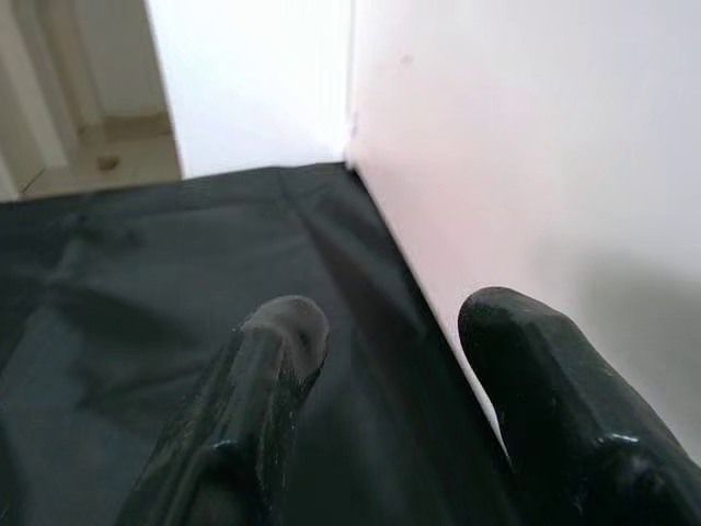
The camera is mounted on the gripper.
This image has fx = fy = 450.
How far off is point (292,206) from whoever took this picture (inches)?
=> About 17.0 inches
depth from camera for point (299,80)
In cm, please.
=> About 47.0 centimetres
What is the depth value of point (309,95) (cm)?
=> About 47.8 centimetres
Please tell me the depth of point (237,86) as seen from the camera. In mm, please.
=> About 473 millimetres
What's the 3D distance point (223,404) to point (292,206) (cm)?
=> About 38.0 centimetres
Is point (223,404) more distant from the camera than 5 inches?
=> No
